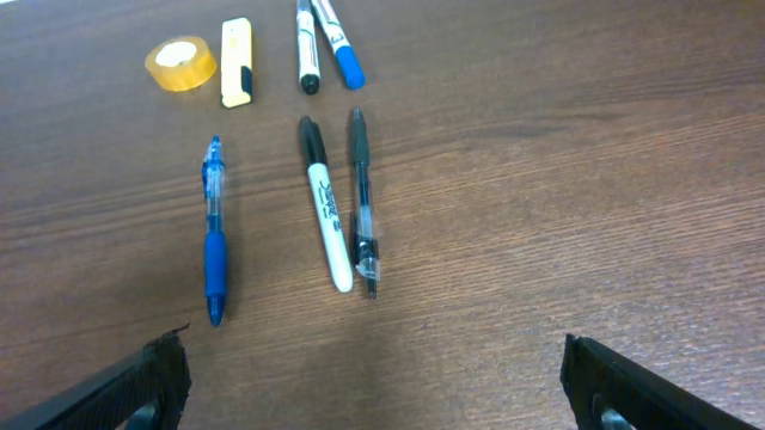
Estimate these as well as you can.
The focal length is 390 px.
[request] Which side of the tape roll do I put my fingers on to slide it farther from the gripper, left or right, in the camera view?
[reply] Right
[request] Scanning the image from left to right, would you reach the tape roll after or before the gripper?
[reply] Before
